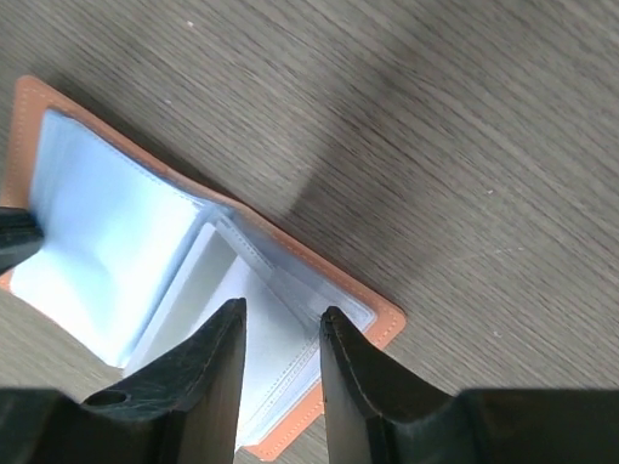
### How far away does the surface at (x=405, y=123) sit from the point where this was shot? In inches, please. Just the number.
5.8

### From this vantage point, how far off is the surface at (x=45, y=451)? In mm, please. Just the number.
33

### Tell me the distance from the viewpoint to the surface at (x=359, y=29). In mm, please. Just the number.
139

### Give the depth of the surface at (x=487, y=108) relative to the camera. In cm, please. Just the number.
14.1

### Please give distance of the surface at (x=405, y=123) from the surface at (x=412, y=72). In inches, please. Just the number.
0.6

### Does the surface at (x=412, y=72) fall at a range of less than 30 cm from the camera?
yes

